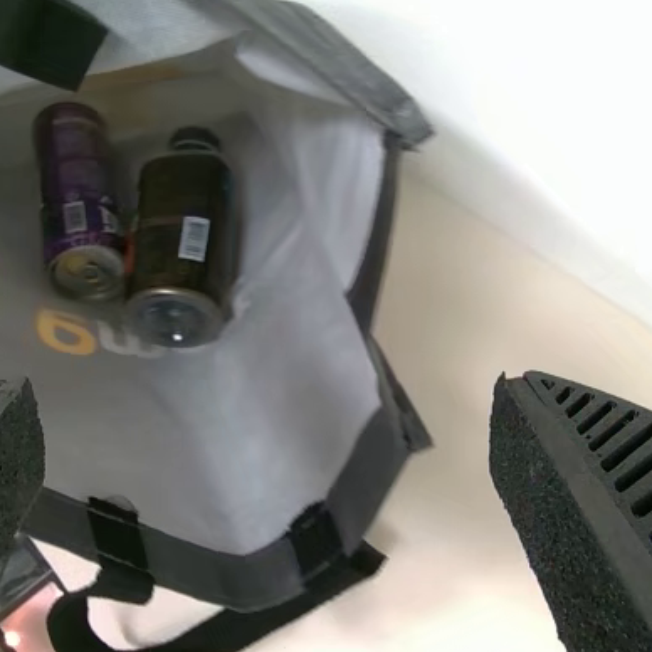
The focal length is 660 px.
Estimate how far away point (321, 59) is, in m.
0.228
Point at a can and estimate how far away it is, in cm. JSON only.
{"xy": [74, 160], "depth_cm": 45.2}
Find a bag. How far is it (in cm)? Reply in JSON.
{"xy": [220, 471], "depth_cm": 38.3}
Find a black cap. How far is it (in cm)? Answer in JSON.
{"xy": [187, 138], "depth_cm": 48.3}
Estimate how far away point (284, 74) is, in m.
0.233
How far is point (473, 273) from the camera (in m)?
0.467
